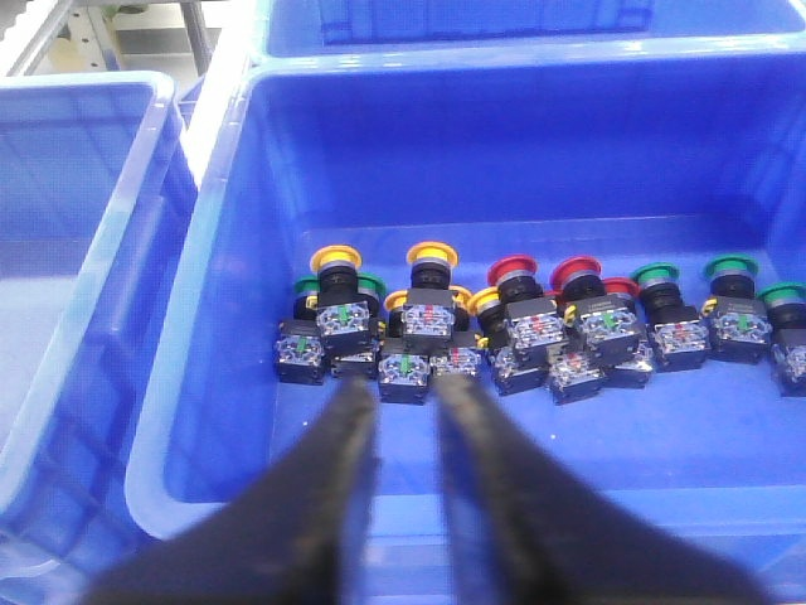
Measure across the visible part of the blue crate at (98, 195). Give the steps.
Real span ≈ 31.9 cm
Opposite edges: (97, 76), (97, 569)
Span in the image = 569 - 76 = 493 px
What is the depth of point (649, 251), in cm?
52.4
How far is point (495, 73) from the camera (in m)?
0.435
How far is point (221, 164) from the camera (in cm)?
37.4
